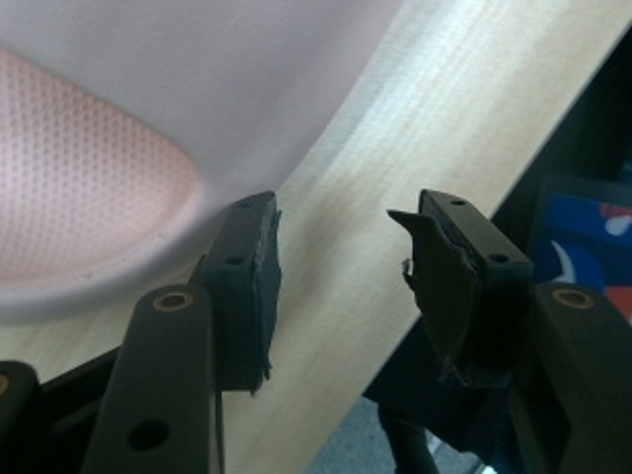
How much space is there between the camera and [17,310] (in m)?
0.097

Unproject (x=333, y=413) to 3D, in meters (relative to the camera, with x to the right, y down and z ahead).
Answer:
(0.006, 0.059, 0.148)

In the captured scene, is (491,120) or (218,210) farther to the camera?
(491,120)

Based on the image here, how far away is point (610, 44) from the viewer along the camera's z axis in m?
0.138

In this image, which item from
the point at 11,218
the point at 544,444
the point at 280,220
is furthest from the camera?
the point at 280,220

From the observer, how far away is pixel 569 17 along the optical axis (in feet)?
0.439

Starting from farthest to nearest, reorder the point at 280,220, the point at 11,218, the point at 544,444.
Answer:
the point at 280,220
the point at 11,218
the point at 544,444

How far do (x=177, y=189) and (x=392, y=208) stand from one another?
65 millimetres

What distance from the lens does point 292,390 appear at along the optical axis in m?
0.143

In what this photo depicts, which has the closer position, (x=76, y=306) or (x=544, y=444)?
(x=544, y=444)

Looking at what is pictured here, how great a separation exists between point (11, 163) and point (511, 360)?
10.5 centimetres

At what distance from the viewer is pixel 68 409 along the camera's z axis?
6.5cm

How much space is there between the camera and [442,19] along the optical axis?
0.127 m

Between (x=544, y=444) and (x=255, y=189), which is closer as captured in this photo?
(x=544, y=444)

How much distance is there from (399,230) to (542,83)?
6.4cm

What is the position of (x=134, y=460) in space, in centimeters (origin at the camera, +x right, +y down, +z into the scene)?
(-1.8, 2.2, 4.4)

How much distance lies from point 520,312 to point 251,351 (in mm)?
47

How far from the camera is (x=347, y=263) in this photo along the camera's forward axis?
0.450 feet

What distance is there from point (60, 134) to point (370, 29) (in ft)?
0.271

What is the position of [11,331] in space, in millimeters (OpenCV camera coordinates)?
(-85, 26, 124)

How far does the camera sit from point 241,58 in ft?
0.334

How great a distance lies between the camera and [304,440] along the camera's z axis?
148 millimetres
